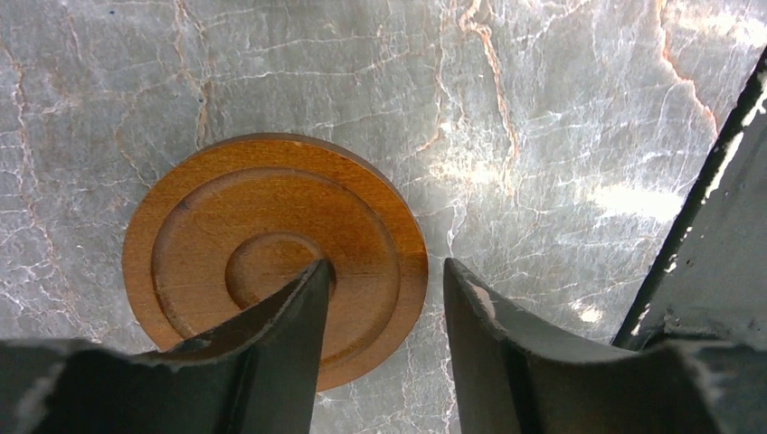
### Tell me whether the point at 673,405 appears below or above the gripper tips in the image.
Below

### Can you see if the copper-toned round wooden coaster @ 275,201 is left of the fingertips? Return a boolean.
True

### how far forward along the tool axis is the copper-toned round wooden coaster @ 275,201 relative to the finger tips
0.009 m

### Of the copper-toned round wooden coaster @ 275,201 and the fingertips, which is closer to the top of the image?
The copper-toned round wooden coaster @ 275,201

